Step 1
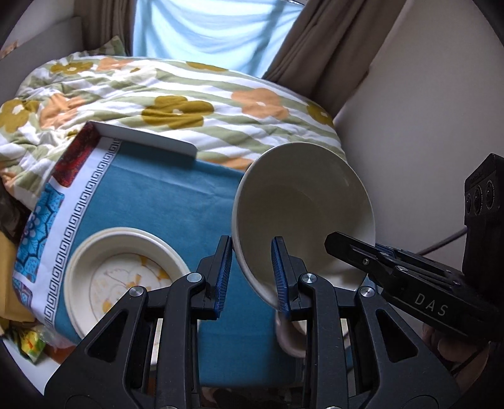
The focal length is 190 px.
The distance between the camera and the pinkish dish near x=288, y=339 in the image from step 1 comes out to 21 centimetres.
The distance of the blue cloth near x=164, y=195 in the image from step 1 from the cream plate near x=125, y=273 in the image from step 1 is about 15 centimetres.
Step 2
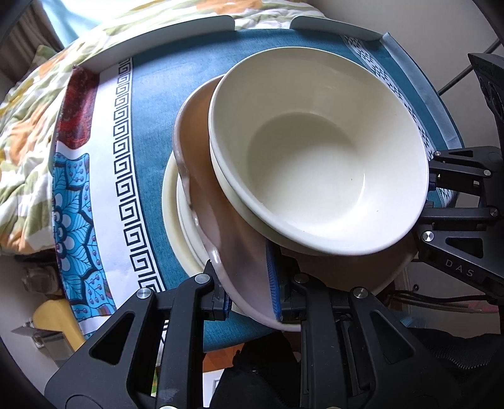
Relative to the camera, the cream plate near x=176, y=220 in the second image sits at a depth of 13 centimetres.
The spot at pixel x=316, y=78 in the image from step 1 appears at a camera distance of 115 centimetres.
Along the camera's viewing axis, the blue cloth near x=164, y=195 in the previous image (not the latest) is 31 centimetres out.
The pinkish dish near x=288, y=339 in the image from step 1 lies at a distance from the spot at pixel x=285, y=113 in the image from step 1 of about 97 centimetres.
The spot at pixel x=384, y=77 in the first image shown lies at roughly 82 centimetres from the camera.
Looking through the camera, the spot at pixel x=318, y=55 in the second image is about 10 centimetres away.
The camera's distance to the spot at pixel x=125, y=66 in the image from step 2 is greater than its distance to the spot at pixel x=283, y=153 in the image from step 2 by 8 centimetres.
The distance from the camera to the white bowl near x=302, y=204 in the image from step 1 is 17 centimetres.
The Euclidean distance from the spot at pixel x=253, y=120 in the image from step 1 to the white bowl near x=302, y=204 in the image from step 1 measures 75 centimetres.
